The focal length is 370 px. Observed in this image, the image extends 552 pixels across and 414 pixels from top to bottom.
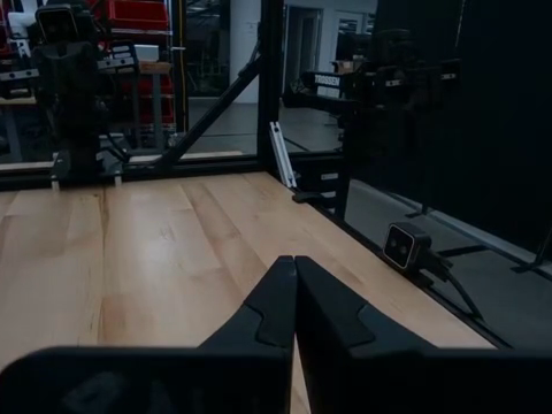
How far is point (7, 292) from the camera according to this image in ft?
1.23

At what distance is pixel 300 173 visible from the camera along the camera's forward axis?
34.01 inches

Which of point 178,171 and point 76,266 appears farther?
point 178,171

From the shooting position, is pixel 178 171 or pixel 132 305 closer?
pixel 132 305

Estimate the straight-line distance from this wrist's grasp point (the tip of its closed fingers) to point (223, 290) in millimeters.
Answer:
315

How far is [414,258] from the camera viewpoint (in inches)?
17.49

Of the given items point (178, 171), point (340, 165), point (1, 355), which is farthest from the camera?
point (340, 165)

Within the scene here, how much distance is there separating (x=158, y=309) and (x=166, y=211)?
256 mm

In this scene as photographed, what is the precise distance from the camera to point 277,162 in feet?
2.55

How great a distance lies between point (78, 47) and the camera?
480 mm

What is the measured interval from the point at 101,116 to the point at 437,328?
604mm

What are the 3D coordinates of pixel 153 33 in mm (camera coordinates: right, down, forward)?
(-1050, -1483, 3146)

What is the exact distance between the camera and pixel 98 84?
51.2 centimetres

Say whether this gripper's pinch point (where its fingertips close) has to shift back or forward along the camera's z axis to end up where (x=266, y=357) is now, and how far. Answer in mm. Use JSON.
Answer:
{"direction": "back", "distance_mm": 74}

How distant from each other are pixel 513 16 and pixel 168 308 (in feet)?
4.82

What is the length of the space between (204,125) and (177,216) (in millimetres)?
240

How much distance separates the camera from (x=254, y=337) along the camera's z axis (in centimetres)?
6.1

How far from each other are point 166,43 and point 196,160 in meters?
2.89

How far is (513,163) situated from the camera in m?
1.29

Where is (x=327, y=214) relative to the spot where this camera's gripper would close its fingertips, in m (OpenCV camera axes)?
(0.078, -0.008, 0.512)

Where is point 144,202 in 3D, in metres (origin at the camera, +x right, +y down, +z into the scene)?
(-0.224, -0.007, 0.625)

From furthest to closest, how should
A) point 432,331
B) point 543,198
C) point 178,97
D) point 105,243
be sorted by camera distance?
1. point 178,97
2. point 543,198
3. point 105,243
4. point 432,331

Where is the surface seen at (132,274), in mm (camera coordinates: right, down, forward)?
(-167, 78, 426)

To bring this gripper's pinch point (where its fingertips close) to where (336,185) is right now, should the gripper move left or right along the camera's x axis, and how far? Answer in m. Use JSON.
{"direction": "right", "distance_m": 0.139}

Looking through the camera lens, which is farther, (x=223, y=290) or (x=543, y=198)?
(x=543, y=198)

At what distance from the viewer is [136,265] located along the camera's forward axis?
0.44 meters

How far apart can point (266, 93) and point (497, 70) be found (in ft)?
3.26
